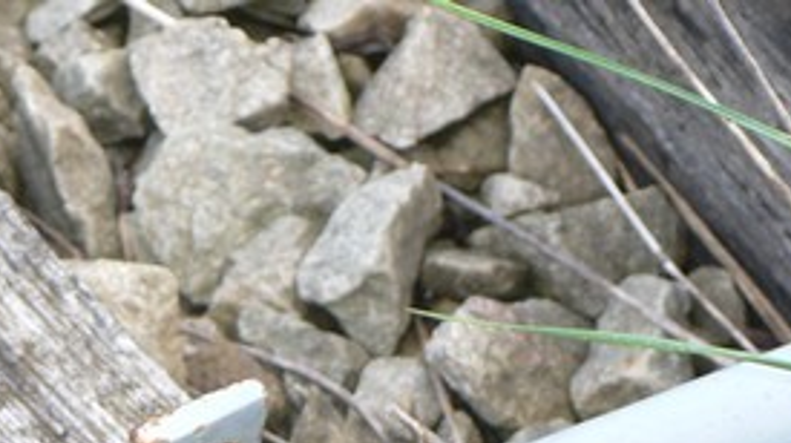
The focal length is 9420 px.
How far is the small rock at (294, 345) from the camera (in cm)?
245.7
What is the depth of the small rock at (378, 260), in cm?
235.5
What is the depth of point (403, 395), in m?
2.538
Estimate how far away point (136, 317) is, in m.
2.454
